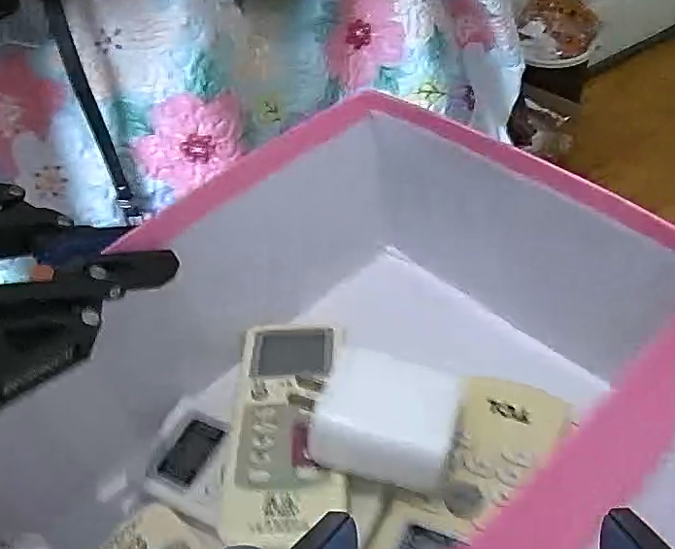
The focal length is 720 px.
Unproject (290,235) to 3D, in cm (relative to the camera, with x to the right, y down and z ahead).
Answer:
(-2.4, -2.0, 36.8)

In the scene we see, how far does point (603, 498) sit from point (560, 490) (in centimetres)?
5.4

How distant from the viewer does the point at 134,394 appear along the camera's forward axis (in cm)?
34.2

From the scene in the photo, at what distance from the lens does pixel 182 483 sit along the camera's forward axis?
0.316 metres

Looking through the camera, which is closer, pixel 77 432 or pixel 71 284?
pixel 71 284

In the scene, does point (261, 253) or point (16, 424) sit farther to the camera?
point (261, 253)

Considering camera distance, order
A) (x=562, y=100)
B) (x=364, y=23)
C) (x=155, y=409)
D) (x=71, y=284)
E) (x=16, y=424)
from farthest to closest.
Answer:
(x=562, y=100), (x=364, y=23), (x=155, y=409), (x=16, y=424), (x=71, y=284)

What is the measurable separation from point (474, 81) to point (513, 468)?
1021 mm

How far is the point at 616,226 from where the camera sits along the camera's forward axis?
0.271m

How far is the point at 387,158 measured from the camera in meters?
0.376

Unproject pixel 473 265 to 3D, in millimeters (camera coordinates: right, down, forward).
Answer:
(69, -5, 367)

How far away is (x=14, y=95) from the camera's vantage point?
834 millimetres

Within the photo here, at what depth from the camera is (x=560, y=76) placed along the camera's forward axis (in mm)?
1625

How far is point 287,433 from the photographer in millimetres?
304

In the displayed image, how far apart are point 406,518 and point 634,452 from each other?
9.6cm

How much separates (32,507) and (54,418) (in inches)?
1.81

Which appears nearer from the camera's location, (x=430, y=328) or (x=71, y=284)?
(x=71, y=284)

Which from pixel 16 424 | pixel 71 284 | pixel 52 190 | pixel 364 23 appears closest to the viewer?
pixel 71 284

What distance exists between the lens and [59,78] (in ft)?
2.795

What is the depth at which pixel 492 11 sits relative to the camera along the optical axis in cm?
112.0

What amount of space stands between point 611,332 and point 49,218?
248 mm

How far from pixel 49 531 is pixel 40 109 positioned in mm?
690

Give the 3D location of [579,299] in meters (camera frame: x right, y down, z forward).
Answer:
(0.108, 0.010, 0.313)
